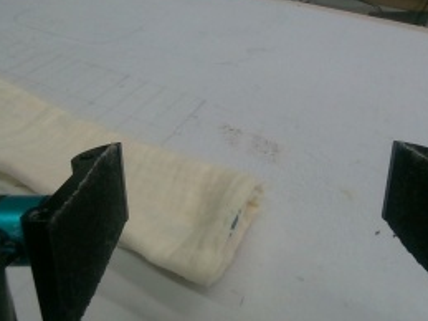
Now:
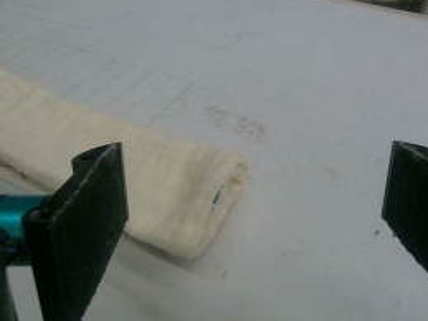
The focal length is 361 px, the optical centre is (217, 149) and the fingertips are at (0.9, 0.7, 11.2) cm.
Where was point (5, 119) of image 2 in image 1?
[22, 139]
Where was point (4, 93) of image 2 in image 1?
[20, 111]
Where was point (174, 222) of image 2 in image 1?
[192, 248]
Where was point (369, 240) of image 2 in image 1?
[386, 265]
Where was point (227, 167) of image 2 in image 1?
[244, 190]
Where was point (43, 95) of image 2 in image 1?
[59, 113]
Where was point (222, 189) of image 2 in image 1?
[239, 213]
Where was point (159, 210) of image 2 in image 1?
[176, 235]
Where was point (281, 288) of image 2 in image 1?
[299, 315]
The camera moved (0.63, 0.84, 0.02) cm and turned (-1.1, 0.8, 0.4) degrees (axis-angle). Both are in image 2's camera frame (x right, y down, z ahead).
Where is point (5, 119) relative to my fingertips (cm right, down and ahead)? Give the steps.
Same point in image 1: (22, 139)
Lens distortion: small
Corrected for the turn = (22, 139) rotated by (1.1, -0.8, -0.4) degrees = (15, 133)
Disparity in y = 133 - 119 = 14 px
Pixels from centre = 133 - 149 = -16 px
Depth = (focal length * move down - pixels from centre * move ahead) / disparity = (361 * 0.84 - (-16) * 0.02) / 14 = (303.24 - (-0.32)) / 14 = 303.56 / 14 = 21.7 cm
Right of the camera = (x - centre x) * depth / focal length = (5 - 217) * 21.7 / 361 = -12.7 cm
Down from the camera = (y - centre y) * depth / focal length = (119 - 149) * 21.7 / 361 = -1.8 cm
From the fingertips = (right, down, depth) - fingertips = (-12.7, -1.8, 21.7) - (0.9, 0.7, 11.2) = (-13.6, -2.5, 10.5) cm
Between the fingers? no
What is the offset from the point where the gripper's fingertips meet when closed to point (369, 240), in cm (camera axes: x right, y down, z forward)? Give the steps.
Same point in image 1: (386, 265)
Lens distortion: small
Corrected for the turn = (386, 265) rotated by (1.1, -0.8, -0.4) degrees = (380, 256)
Disparity in y = 256 - 240 = 16 px
Pixels from centre = 256 - 149 = 107 px
Depth = (focal length * move down - pixels from centre * move ahead) / disparity = (361 * 0.84 - 107 * 0.02) / 16 = (303.24 - 2.14) / 16 = 301.1 / 16 = 18.8 cm
Right of the camera = (x - centre x) * depth / focal length = (369 - 217) * 18.8 / 361 = 7.9 cm
Down from the camera = (y - centre y) * depth / focal length = (240 - 149) * 18.8 / 361 = 4.7 cm
From the fingertips = (right, down, depth) - fingertips = (7.9, 4.7, 18.8) - (0.9, 0.7, 11.2) = (7.0, 4.0, 7.6) cm
Between the fingers? no
